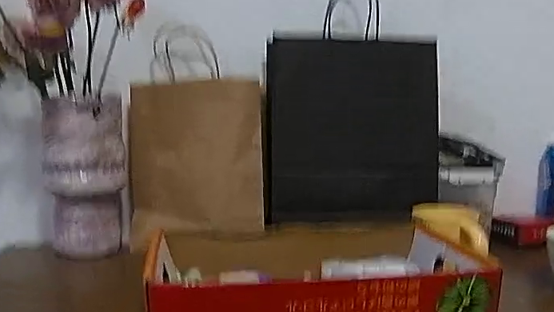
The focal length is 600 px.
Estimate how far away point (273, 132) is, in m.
0.87
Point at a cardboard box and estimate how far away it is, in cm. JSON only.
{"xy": [452, 298], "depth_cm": 52.2}
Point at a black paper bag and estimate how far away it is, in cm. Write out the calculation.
Position in the image: (354, 124)
Endpoints: (267, 99), (438, 97)
Size in the image = √((438 - 267)² + (99 - 97)²) = 171 px
Actual size ≈ 25.8 cm
Distance from the camera = focal length × actual size / size in the image = 600 × 25.8 / 171 = 90.5 cm
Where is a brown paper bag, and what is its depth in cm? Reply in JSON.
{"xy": [194, 132], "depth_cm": 90.8}
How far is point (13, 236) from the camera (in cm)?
99.0
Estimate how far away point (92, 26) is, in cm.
80.0
